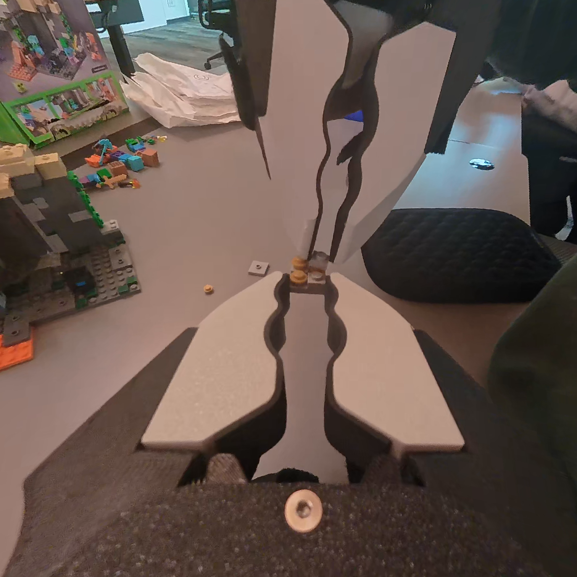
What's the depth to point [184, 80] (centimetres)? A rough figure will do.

about 53 cm

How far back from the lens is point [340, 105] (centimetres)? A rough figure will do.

about 15 cm

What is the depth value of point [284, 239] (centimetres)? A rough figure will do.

about 33 cm

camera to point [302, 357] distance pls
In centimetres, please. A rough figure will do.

about 23 cm

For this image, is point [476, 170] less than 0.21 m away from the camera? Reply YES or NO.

NO

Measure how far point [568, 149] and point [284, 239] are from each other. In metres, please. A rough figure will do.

about 0.79 m

